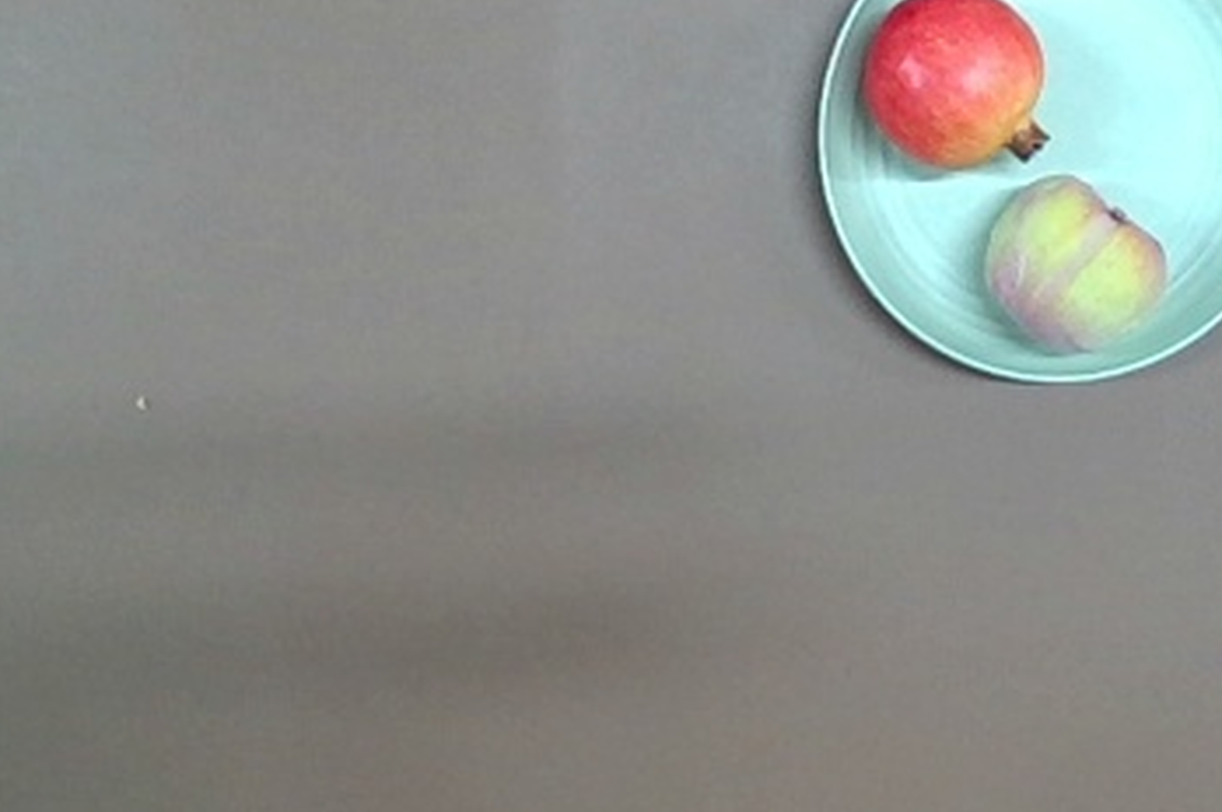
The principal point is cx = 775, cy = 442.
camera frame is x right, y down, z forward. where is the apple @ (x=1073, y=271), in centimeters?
12.6, -7.3, 57.6

